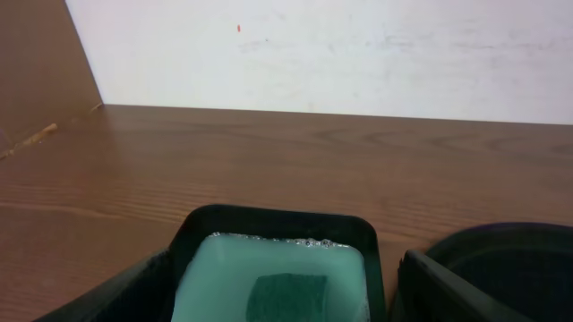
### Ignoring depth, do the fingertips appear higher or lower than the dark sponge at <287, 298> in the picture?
Higher.

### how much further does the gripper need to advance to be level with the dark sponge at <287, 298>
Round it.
About 0.09 metres.

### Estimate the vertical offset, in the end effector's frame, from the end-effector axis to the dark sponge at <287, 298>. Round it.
Down: 0.13 metres.

